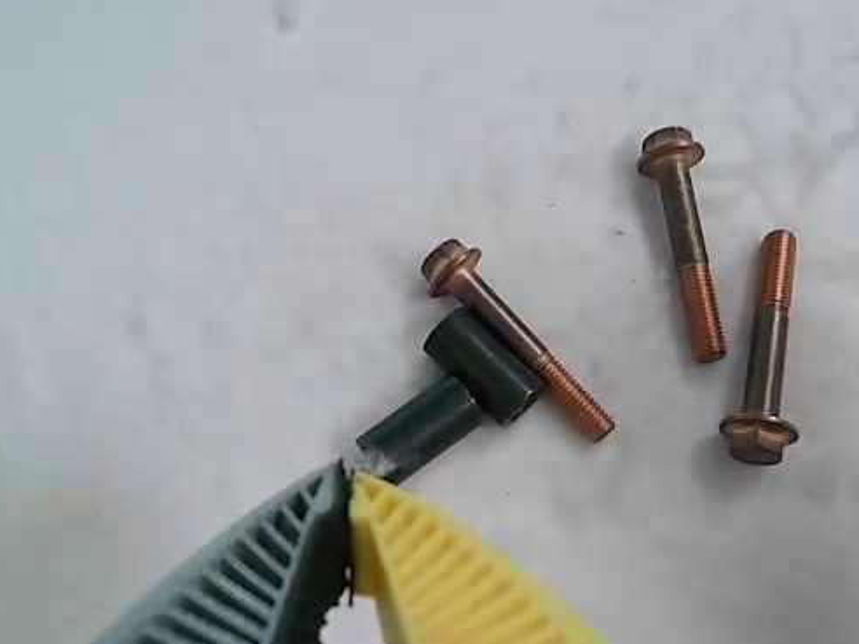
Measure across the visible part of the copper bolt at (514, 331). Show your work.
Physical size ≈ 7.8 cm
Edge pixels: (433, 250), (611, 428)
Size in pixels = √((611 - 433)² + (428 - 250)²) = 252 px
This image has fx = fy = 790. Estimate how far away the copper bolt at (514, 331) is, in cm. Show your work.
Distance from the camera = focal length × physical size / size in pixels = 790 × 7.8 / 252 = 24.5 cm
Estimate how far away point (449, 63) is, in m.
0.28
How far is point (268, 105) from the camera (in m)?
0.29
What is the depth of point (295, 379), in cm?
25.5
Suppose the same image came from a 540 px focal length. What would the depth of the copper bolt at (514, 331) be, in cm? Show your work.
Distance from the camera = focal length × physical size / size in pixels = 540 × 7.8 / 252 = 16.7 cm
